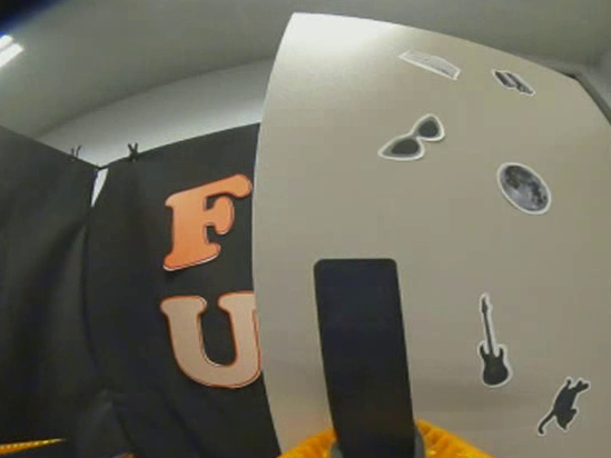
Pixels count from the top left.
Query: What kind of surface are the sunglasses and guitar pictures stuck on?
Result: A smooth, pale grey panel
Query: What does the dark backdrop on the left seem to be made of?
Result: Black fabric
Query: What's the z-distance of the spot at [466, 245] from the camera? Give it in millimeters. No need to be exact. Format: JSON
Result: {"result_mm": 169}
Query: distance from camera to point [289, 99]? Give it in millimeters. No need to be exact. Format: JSON
Result: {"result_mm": 187}
Query: farther from camera: point [431, 456] or point [321, 143]? Format: JSON
Result: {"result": "point [321, 143]"}
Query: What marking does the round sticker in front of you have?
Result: It has a mottled grey pattern like the surface of the moon.
Query: What's the distance between point [92, 319] and the spot at [466, 245]? Give it in millimeters. No need to be exact. Format: JSON
Result: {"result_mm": 531}
